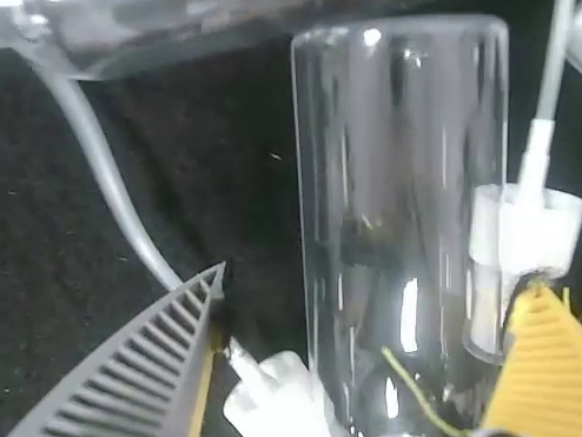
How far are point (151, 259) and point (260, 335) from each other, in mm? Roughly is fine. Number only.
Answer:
40
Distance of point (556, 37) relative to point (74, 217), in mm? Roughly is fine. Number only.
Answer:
146
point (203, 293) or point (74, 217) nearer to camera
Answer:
point (203, 293)
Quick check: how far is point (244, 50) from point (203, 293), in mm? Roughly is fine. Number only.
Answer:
72
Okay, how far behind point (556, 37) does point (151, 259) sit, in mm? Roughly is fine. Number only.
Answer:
29
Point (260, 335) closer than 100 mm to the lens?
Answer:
no
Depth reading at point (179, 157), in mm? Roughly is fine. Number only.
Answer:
160
